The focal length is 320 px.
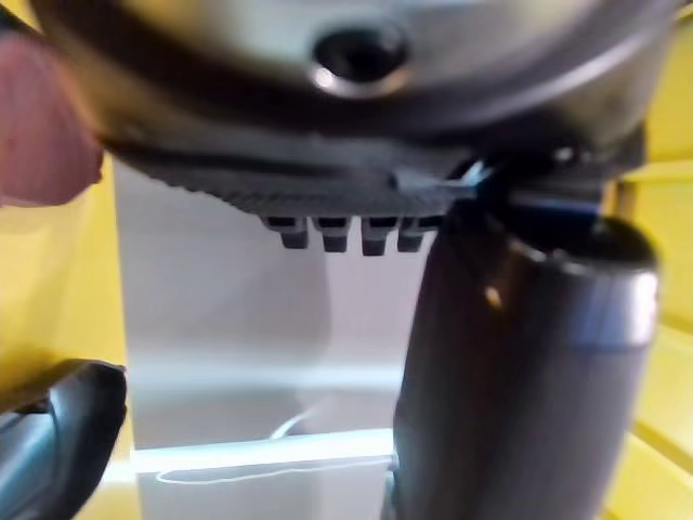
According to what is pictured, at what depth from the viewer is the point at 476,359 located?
0.055 metres

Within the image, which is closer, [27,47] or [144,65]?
[144,65]

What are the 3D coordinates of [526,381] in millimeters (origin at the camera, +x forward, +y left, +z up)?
(50, -26, -16)

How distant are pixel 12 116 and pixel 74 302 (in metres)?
0.056

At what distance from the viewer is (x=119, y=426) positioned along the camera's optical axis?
0.369 ft

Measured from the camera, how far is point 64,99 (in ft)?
0.231

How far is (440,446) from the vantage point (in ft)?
0.214

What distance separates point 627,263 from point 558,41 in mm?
29

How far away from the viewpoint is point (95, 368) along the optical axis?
0.317 ft

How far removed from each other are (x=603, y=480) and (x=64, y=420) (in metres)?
0.130

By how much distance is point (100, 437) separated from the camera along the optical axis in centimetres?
10.6

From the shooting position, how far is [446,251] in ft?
0.198

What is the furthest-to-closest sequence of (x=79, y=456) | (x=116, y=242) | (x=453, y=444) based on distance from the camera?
(x=116, y=242) → (x=79, y=456) → (x=453, y=444)

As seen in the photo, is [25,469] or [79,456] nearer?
[25,469]

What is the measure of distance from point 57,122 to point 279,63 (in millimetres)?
71

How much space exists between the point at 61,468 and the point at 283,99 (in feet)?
0.397

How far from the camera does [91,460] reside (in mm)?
106

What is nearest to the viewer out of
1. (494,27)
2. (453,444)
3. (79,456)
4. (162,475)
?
(494,27)

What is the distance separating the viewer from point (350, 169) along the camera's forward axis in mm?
57

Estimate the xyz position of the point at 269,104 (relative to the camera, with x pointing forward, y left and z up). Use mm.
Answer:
(49, 14, 26)

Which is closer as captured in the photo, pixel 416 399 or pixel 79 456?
pixel 416 399

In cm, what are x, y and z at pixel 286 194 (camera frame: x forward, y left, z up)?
(6.3, 1.4, 1.6)
